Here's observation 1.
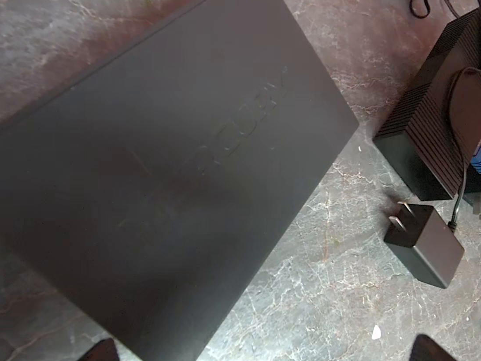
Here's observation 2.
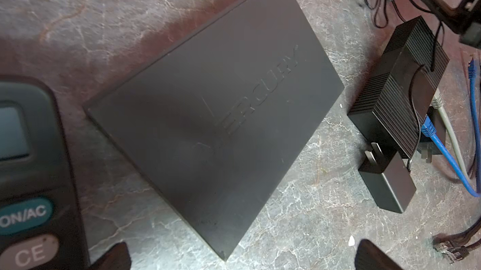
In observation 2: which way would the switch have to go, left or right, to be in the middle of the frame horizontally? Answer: left
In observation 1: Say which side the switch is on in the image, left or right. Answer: left
